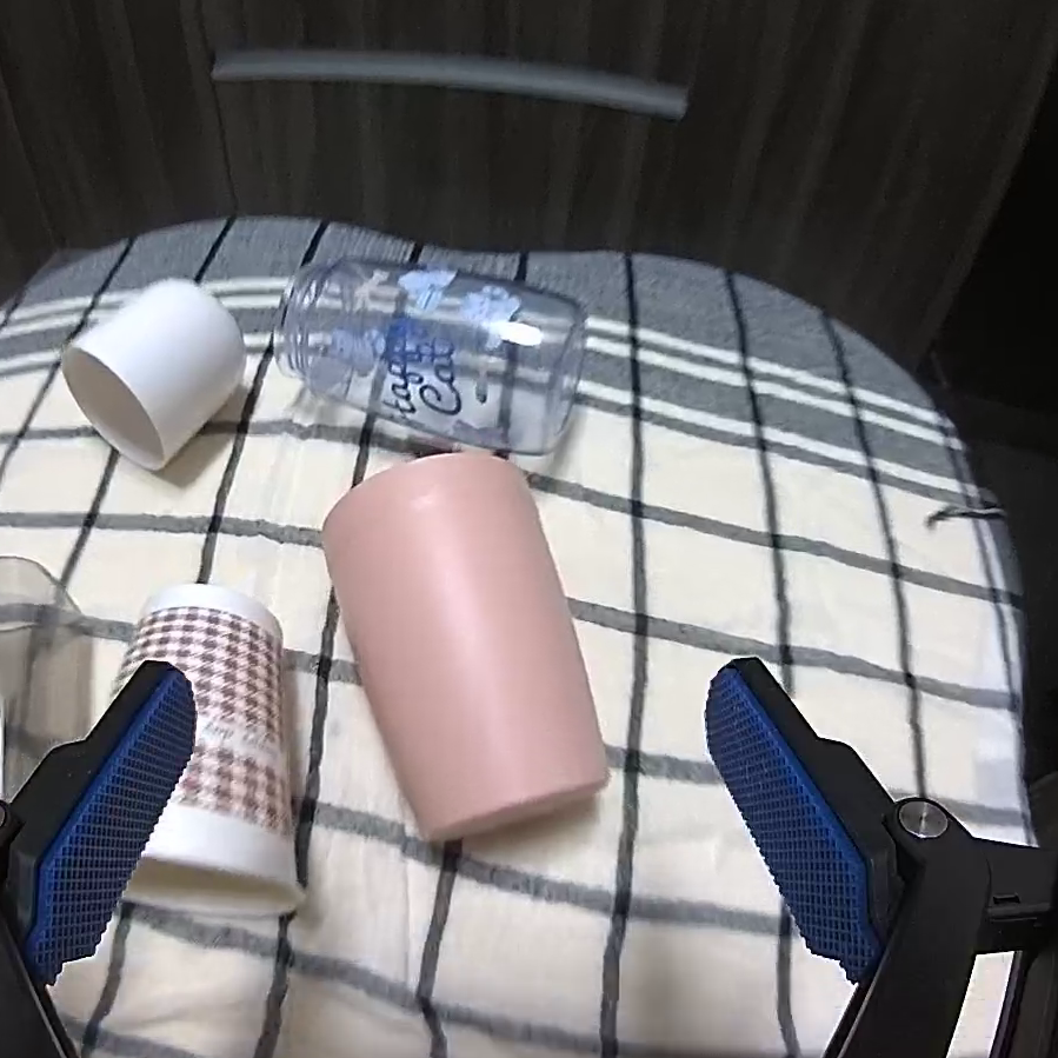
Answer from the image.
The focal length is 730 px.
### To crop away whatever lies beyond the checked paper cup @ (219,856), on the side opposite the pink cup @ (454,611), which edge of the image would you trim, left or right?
left

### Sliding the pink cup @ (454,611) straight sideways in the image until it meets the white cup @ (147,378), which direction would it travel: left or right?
left

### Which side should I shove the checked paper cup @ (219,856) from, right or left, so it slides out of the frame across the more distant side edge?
left

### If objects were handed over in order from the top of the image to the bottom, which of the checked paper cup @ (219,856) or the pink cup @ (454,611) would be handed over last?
the checked paper cup

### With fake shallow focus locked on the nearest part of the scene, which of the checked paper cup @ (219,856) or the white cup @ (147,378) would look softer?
the white cup

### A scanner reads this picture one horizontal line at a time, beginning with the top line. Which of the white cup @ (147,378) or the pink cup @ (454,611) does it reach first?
the white cup

